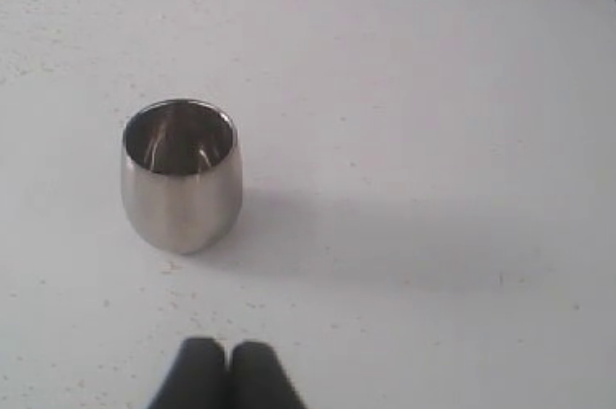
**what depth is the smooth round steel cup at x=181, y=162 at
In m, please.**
0.511 metres

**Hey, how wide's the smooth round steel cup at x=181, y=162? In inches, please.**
2.7 inches

